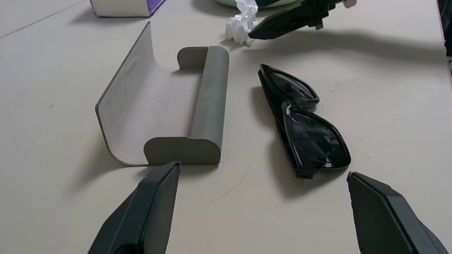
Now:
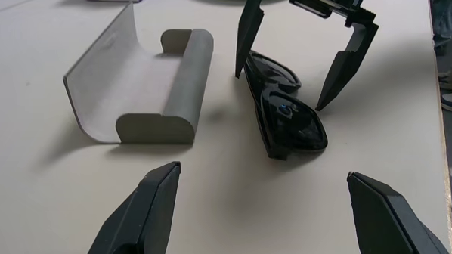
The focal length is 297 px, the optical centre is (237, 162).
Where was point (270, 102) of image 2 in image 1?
[291, 119]
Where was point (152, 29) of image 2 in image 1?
[166, 45]
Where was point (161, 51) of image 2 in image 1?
[177, 68]
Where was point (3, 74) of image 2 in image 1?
[26, 97]
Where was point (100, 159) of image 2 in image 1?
[129, 181]
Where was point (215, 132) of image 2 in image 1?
[238, 151]
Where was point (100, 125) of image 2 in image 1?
[128, 148]
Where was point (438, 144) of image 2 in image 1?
out of view
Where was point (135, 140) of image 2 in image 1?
[163, 163]
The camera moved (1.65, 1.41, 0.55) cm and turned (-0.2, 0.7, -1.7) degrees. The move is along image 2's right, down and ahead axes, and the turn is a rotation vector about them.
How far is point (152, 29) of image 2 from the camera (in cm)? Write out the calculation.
Same point in image 1: (166, 45)
Lens distortion: small
Without the rotation = (166, 45) rotated by (0.2, -0.7, 1.7) degrees = (166, 41)
Disparity in x = 166 - 152 = 14 px
Pixels from centre = 166 - 237 = -71 px
Depth = (focal length × move right - pixels from centre × move ahead) / disparity = (297 × 1.65 - (-71) × 0.55) / 14 = (490.05 - (-39.05)) / 14 = 529.1 / 14 = 37.8 cm
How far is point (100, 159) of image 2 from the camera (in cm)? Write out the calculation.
Same point in image 1: (129, 181)
Lens distortion: small
Without the rotation = (129, 181) rotated by (0.2, -0.7, 1.7) degrees = (124, 177)
Disparity in x = 124 - 100 = 24 px
Pixels from centre = 124 - 237 = -113 px
Depth = (focal length × move right - pixels from centre × move ahead) / disparity = (297 × 1.65 - (-113) × 0.55) / 24 = (490.05 - (-62.15)) / 24 = 552.2 / 24 = 23.0 cm
